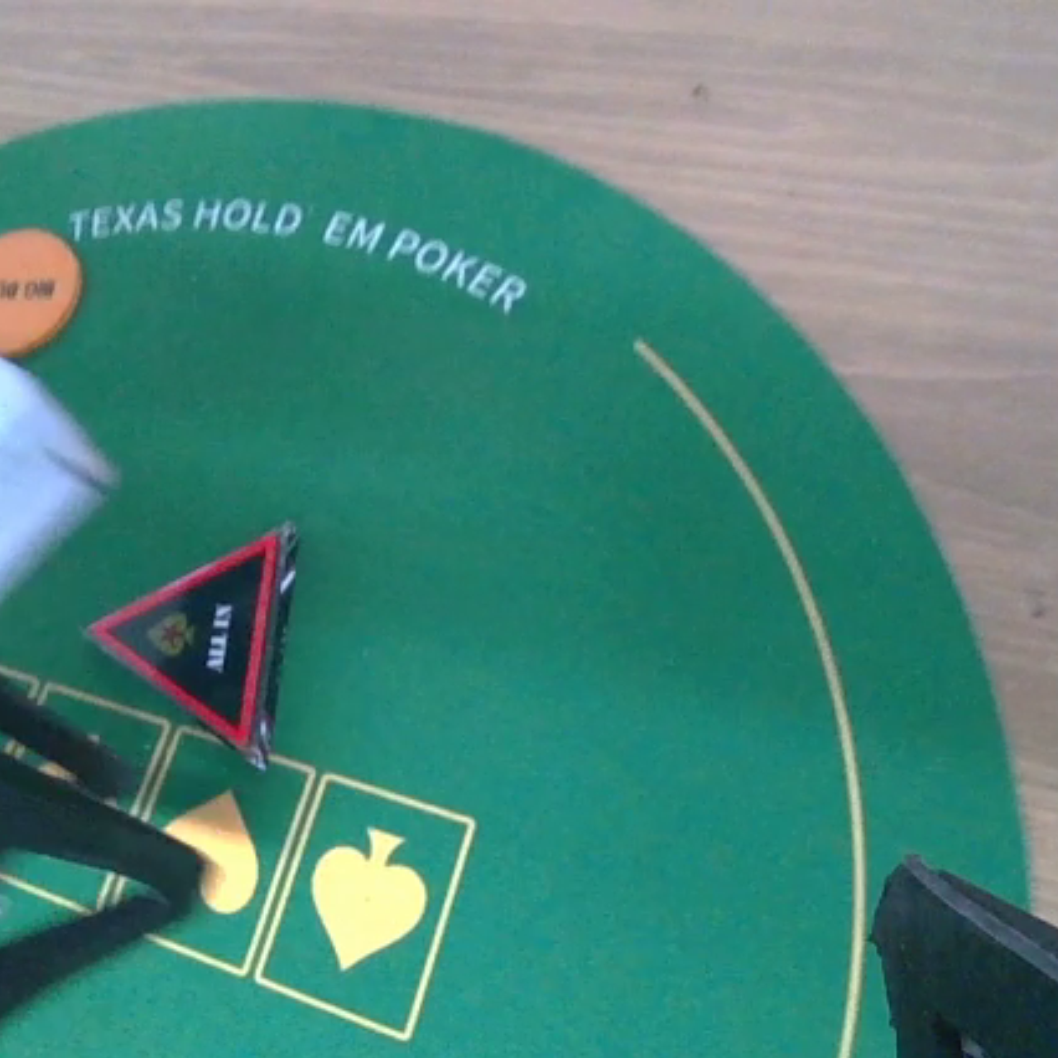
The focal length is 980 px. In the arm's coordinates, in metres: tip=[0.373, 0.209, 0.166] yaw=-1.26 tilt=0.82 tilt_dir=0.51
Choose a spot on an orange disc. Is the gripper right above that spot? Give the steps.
Orange disc: pixel (13, 291)
Where the gripper would land: (552, 936)
Error right in the image: about -0.171 m
Error up in the image: about 0.208 m
Image right, in the arm's axes = (cos(yaw), sin(yaw)) = (cos(-1.26), sin(-1.26)) = (0.306, -0.952)
Image up, in the arm's axes = (-sin(yaw), cos(yaw)) = (0.952, 0.306)
Move = error right * image right + error up * image up = -0.171 * (0.306, -0.952) + 0.208 * (0.952, 0.306) = (0.146, 0.226) m
New position = tip + move = (0.373, 0.209) + (0.146, 0.226) = (0.519, 0.435) m
Distance to move = sqrt(0.146^2 + 0.226^2) = 0.269 m
Lined up (within 0.02 m)? 0.269 >= 0.02, so no
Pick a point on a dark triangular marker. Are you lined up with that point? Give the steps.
Dark triangular marker: pixel (207, 634)
Where the gripper would land: (552, 936)
Error right in the image: about -0.089 m
Error up in the image: about 0.079 m
Image right, in the arm's axes = (cos(yaw), sin(yaw)) = (cos(-1.26), sin(-1.26)) = (0.306, -0.952)
Image up, in the arm's axes = (-sin(yaw), cos(yaw)) = (0.952, 0.306)
Move = error right * image right + error up * image up = -0.089 * (0.306, -0.952) + 0.079 * (0.952, 0.306) = (0.048, 0.109) m
New position = tip + move = (0.373, 0.209) + (0.048, 0.109) = (0.421, 0.318) m
Distance to move = sqrt(0.048^2 + 0.109^2) = 0.119 m
Lined up (within 0.02 m)? 0.119 >= 0.02, so no
